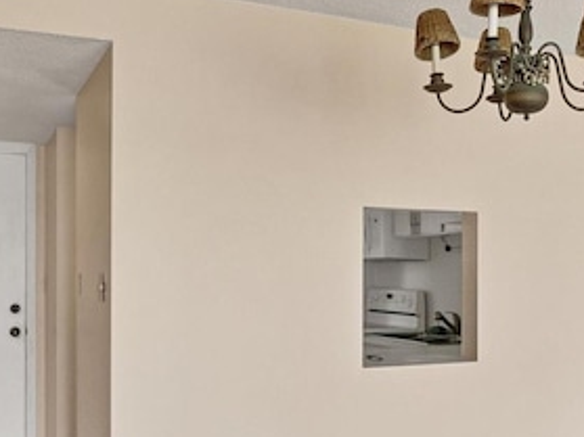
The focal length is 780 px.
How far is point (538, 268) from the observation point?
12.4 feet

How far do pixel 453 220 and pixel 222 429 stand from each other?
230cm

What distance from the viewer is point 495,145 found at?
369 cm

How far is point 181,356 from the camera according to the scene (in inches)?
119

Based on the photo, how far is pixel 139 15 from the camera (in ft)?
9.99

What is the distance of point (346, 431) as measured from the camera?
3.29 m

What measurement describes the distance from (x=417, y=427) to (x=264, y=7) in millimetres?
1931

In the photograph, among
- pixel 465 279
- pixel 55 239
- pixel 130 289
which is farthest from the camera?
pixel 55 239

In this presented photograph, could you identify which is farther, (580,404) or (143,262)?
(580,404)

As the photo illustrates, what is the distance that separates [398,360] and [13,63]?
208 centimetres

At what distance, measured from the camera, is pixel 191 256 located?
306cm

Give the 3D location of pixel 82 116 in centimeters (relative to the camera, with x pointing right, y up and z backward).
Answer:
(-98, 48, -374)

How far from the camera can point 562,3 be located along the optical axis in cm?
326

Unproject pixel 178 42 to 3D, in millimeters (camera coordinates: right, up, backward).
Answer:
(-439, 680, -3108)

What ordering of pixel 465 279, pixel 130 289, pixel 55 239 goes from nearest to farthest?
pixel 130 289 → pixel 465 279 → pixel 55 239

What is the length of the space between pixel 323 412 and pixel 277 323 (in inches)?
17.4

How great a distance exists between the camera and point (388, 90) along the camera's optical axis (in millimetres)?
3481

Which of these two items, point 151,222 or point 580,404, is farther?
point 580,404

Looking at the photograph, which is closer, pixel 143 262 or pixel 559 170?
pixel 143 262

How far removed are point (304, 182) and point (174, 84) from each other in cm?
66

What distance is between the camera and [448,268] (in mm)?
5424

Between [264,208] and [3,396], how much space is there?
2835mm

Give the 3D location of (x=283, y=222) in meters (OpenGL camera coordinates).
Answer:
(-0.03, -0.02, -3.23)
